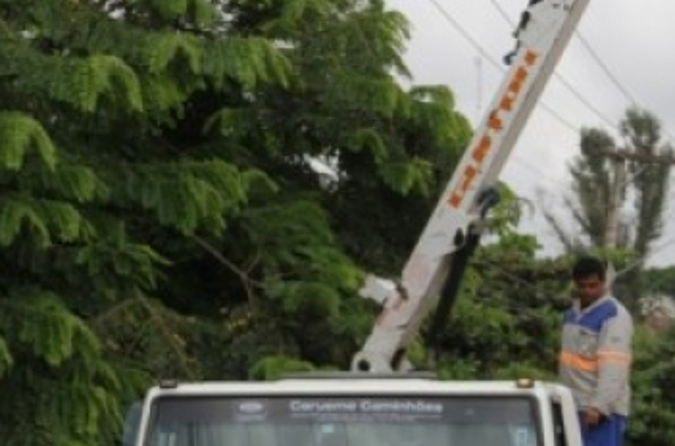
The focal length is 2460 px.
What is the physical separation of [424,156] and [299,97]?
1.28m

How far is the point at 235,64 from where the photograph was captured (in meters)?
13.8

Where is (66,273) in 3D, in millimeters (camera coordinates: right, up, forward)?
(-1545, -291, 14051)

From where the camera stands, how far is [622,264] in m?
34.1

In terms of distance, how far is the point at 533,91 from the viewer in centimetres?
1558

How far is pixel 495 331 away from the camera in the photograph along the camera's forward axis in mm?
25311

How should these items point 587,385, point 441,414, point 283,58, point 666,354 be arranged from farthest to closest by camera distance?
point 666,354, point 283,58, point 587,385, point 441,414

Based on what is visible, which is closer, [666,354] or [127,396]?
[127,396]

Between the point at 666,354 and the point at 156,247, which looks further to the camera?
the point at 666,354

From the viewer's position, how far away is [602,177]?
65461 millimetres

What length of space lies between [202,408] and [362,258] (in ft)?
24.0

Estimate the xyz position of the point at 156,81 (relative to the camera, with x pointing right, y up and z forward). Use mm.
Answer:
(-1004, 785, 13717)

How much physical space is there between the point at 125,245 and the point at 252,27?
8.53 feet

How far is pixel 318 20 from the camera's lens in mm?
17166

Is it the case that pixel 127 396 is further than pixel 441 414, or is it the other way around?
pixel 127 396

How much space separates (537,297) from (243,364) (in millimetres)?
17987

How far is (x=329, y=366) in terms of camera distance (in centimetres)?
1682

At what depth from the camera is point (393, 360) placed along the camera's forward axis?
1511cm

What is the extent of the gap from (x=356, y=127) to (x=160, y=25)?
10.2ft

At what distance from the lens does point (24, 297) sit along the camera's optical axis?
13.4 metres

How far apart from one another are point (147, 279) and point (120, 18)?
167cm

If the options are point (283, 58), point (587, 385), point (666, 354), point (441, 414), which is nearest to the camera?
point (441, 414)

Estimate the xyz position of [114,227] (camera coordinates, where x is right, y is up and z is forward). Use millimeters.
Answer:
(-1294, -28, 14301)
